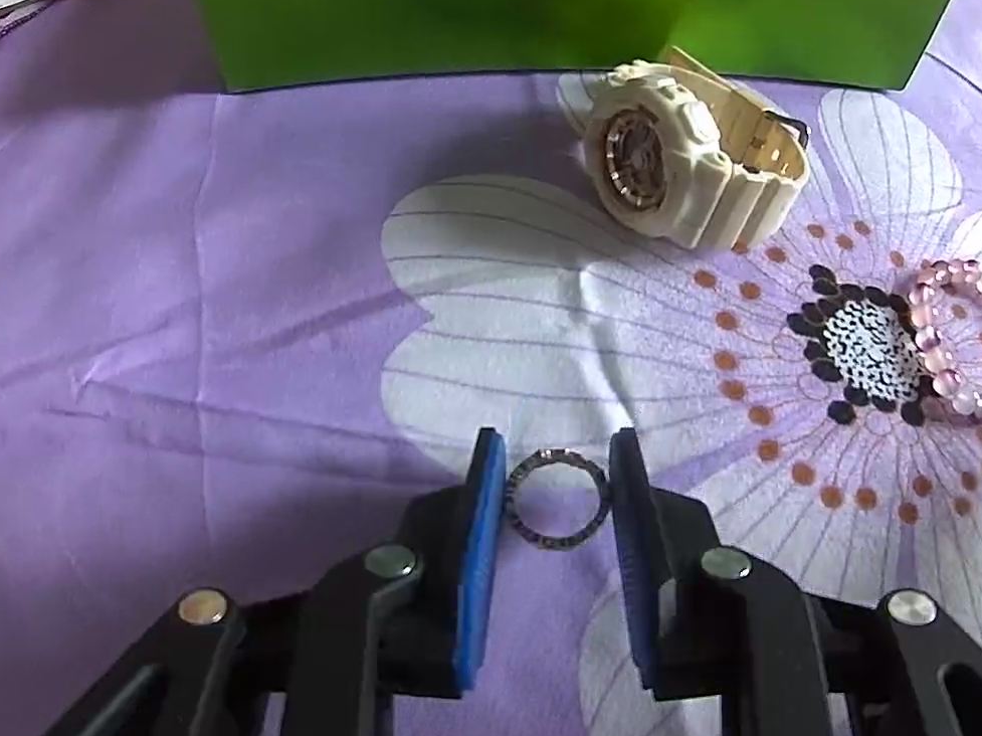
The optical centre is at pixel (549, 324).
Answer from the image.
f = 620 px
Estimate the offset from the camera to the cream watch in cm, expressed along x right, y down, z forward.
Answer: (3.4, -3.1, 14.5)
